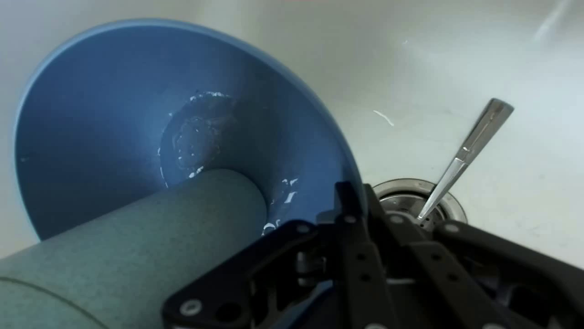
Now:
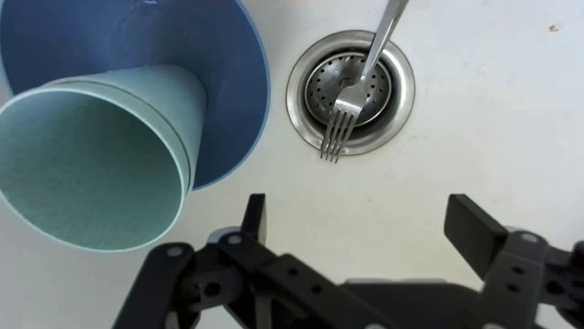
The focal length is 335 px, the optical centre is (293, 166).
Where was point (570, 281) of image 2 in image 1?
on the gripper
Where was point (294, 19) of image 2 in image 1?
[366, 162]
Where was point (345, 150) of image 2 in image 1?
hidden
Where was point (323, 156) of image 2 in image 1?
hidden
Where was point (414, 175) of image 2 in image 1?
hidden
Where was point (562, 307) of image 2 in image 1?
on the gripper
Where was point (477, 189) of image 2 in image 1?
out of view
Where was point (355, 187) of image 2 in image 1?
hidden
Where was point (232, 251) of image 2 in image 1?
on the gripper
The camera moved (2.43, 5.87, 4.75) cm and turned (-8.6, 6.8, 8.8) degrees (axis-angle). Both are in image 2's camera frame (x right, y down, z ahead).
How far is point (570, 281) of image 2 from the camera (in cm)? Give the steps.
Same point in image 1: it moves with the camera, so can't triangulate
Depth ≈ 11.1 cm
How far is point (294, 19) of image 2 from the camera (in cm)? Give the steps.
Same point in image 1: (366, 162)
Lens distortion: small
With the camera's turn undone = (366, 162) rotated by (8.6, -6.8, -8.8) degrees = (321, 104)
Disparity in y = 104 - 19 = 85 px
Pixels from centre = 104 - 166 = -62 px
Depth = (focal length × move down - pixels from centre × move ahead) / disparity = (335 × 5.87 - (-62) × 4.75) / 85 = (1966.45 - (-294.5)) / 85 = 2260.95 / 85 = 26.6 cm
